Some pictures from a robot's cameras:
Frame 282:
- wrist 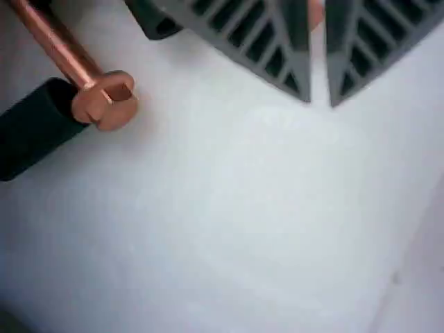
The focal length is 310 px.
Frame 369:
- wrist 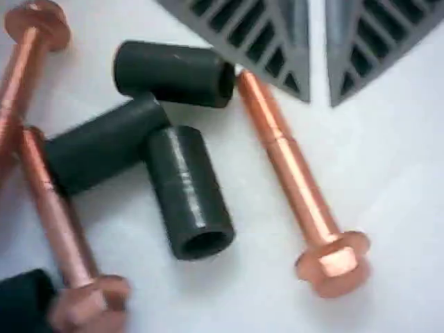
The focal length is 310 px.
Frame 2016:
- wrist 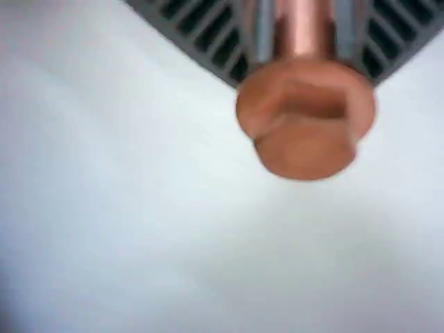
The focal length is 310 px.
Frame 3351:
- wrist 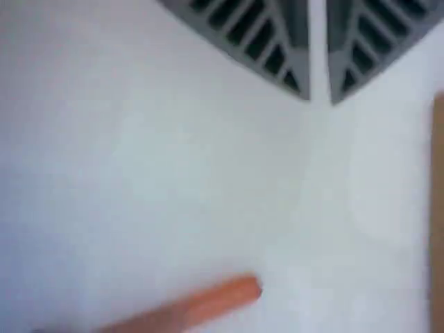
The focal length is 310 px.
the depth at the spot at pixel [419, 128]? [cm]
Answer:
18.2
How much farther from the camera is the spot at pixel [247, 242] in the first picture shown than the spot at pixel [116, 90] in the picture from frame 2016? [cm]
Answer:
5.5
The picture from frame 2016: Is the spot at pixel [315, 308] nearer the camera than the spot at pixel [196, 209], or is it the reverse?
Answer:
spot at pixel [196, 209]
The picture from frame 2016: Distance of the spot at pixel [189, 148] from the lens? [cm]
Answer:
16.0
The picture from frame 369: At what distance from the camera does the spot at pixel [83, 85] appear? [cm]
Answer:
18.3
